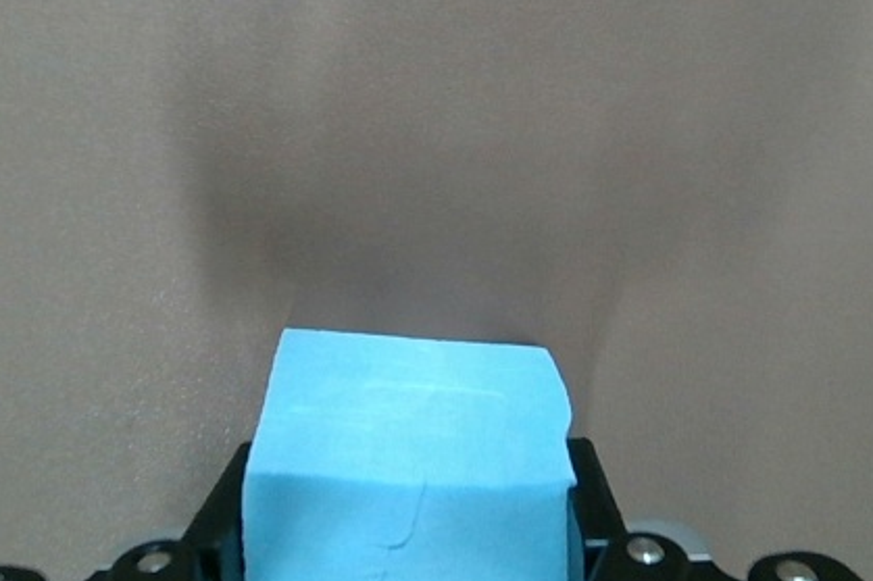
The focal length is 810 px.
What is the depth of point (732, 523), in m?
0.21
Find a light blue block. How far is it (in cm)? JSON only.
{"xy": [407, 482], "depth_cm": 12.5}
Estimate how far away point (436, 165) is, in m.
0.18
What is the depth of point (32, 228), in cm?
16.7
